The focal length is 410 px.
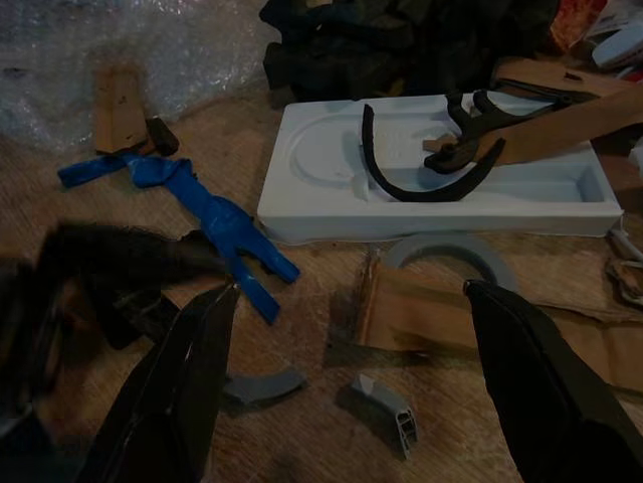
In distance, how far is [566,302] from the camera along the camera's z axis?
0.611 ft

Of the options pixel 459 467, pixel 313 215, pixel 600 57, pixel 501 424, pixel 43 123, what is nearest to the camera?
pixel 501 424

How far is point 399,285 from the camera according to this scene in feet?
0.620

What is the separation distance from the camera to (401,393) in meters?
0.173

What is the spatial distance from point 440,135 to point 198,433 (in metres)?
0.218

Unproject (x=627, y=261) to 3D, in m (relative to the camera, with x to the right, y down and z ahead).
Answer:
(0.147, 0.012, 0.196)

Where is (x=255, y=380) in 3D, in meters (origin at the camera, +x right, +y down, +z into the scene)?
(-0.030, 0.065, 0.183)

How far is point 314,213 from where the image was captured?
0.220m

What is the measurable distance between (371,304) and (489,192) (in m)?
0.089

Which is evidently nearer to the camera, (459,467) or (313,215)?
(459,467)

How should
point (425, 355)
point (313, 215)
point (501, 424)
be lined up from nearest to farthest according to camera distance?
point (501, 424) → point (425, 355) → point (313, 215)

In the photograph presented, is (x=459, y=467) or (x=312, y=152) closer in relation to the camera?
(x=459, y=467)

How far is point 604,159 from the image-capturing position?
224 millimetres

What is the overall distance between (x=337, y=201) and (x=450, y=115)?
89mm

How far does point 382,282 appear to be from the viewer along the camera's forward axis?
0.623 ft

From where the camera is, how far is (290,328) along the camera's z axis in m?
0.200

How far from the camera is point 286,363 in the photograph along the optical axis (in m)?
0.189

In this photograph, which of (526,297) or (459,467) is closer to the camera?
(459,467)

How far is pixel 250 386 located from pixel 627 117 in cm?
21.9

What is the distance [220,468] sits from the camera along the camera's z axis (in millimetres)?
165

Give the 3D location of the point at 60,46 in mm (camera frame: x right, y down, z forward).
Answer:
(-191, -138, 296)

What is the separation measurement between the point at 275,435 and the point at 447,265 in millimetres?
113

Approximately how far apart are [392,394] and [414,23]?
229 mm
